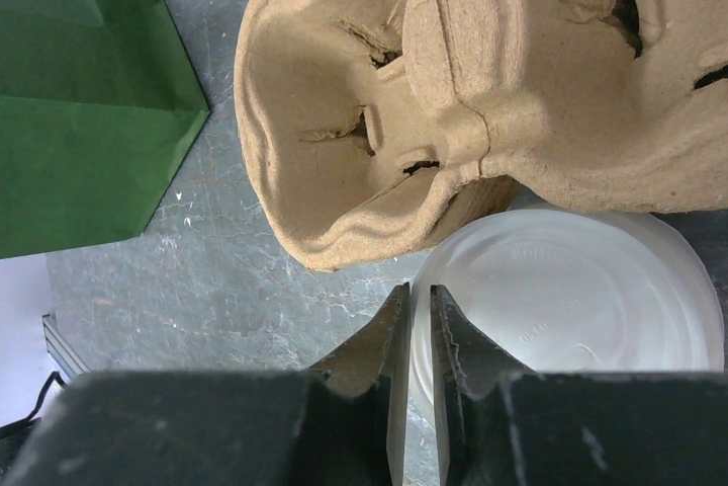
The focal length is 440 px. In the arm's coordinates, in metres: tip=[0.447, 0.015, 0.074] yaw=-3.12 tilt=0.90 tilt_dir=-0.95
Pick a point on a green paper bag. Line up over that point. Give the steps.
Green paper bag: pixel (103, 110)
Spot straight below the gripper: (419, 293)
Gap right in the picture ≈ -0.246 m
Gap up in the picture ≈ 0.077 m
Picture right, in the arm's axes = (cos(yaw), sin(yaw)) = (cos(-3.12), sin(-3.12)) = (-1.000, -0.022)
Picture up, in the arm's axes = (-sin(yaw), cos(yaw)) = (0.022, -1.000)
Move = gap right × picture right + gap up × picture up = -0.246 × (-1.000, -0.022) + 0.077 × (0.022, -1.000) = (0.248, -0.072) m
Goal = tip + move = (0.447, 0.015) + (0.248, -0.072) = (0.695, -0.057) m
Distance to move = √(0.248² + (-0.072)²) = 0.258 m
Lined up to begin with (within 0.02 m)? 0.258 ≥ 0.02, so no
